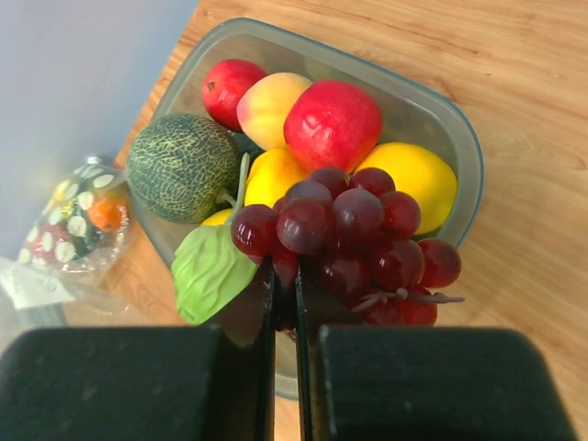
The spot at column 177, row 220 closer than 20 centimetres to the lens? no
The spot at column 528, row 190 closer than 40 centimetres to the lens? yes
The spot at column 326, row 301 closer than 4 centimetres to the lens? no
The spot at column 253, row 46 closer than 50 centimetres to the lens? yes
